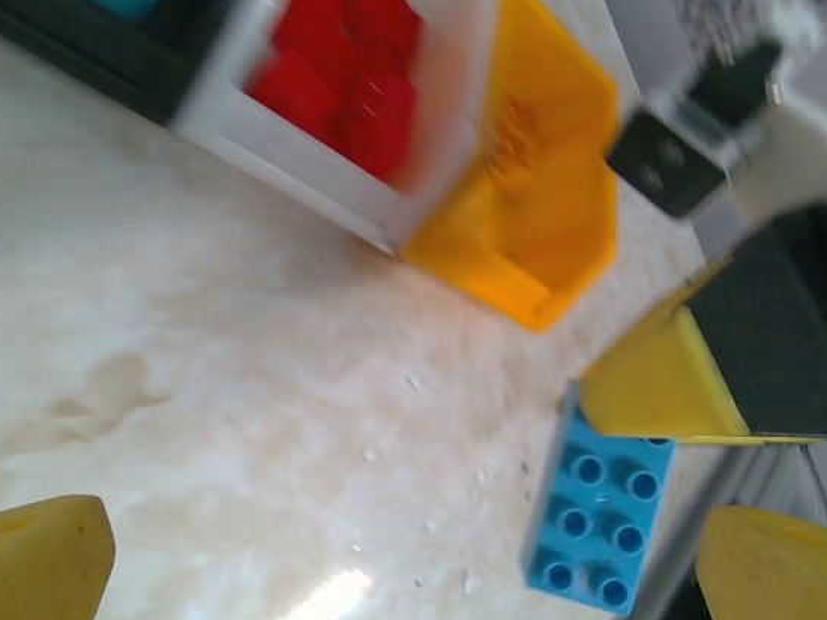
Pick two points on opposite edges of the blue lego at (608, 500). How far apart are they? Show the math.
Physical size: about 3.3 cm
Edge pixels: (542, 483), (656, 514)
Apparent size = sqrt((656 - 542)^2 + (514 - 483)^2) = 118 px
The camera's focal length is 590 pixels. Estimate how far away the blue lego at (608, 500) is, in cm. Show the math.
Depth = focal length * physical size / apparent size = 590 * 3.3 / 118 = 16.5 cm
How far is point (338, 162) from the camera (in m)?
0.275
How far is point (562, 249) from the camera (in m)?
0.373
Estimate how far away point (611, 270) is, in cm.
49.8
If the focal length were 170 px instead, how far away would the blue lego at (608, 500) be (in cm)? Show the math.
Depth = focal length * physical size / apparent size = 170 * 3.3 / 118 = 4.8 cm
